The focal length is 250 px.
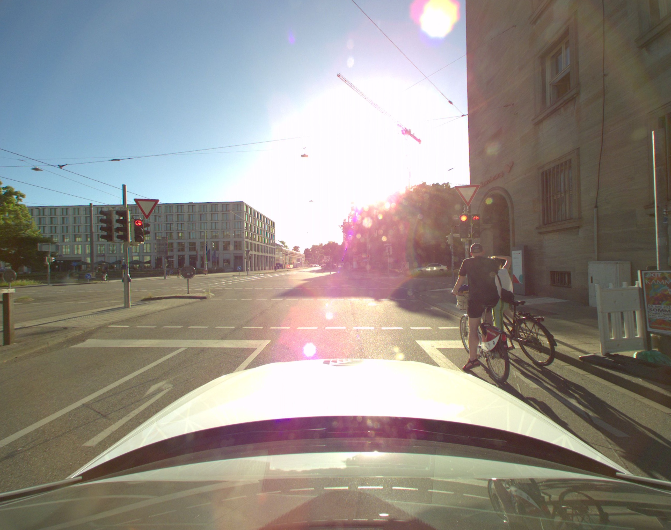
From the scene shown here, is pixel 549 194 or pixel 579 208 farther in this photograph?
pixel 549 194

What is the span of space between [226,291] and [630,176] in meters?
16.9

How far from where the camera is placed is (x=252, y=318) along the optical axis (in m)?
7.33

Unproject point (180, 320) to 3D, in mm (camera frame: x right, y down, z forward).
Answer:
(-4498, 1592, 7078)

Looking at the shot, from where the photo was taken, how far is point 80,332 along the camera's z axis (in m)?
5.79

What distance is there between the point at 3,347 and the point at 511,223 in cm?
1535

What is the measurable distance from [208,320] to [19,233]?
51449 mm

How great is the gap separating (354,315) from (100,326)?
6708mm

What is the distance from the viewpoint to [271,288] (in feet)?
55.1

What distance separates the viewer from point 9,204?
4184cm

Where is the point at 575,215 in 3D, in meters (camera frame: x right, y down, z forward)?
(7.44, -1.48, 7.93)

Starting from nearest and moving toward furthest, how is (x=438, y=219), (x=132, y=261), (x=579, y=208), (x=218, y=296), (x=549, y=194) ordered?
(x=579, y=208), (x=549, y=194), (x=218, y=296), (x=438, y=219), (x=132, y=261)

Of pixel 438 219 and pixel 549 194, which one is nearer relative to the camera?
pixel 549 194

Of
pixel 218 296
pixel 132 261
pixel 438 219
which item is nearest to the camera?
pixel 218 296

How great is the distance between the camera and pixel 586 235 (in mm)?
7669

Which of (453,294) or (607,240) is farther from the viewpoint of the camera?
(607,240)

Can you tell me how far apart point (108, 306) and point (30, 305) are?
15.2ft

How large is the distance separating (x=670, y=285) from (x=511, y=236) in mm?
8240

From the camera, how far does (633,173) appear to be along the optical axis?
6388 mm

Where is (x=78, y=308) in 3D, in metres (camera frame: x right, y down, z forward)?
(-10.39, 1.75, 9.95)

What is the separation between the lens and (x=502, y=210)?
13677 millimetres

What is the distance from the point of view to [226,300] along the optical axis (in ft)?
36.9

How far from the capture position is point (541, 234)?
9356 millimetres
